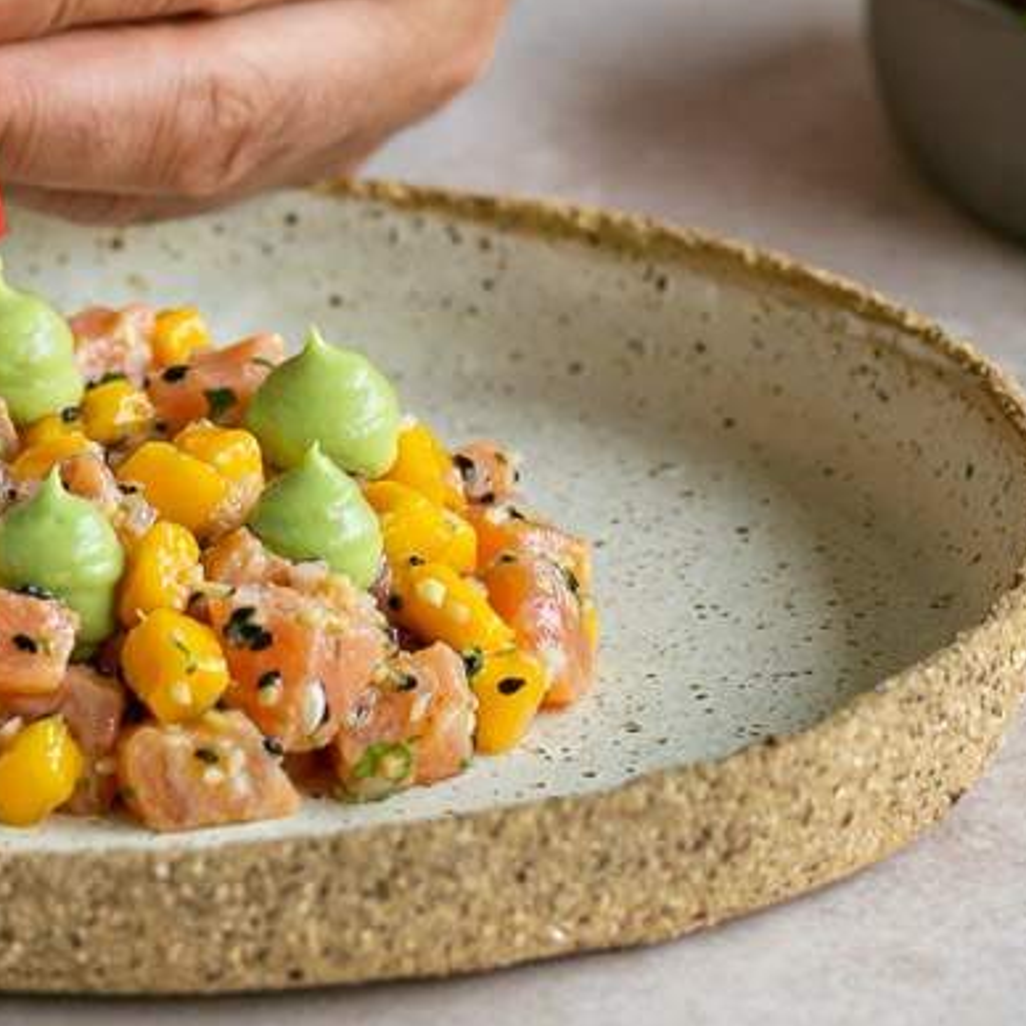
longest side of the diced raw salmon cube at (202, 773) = 0.9 inches
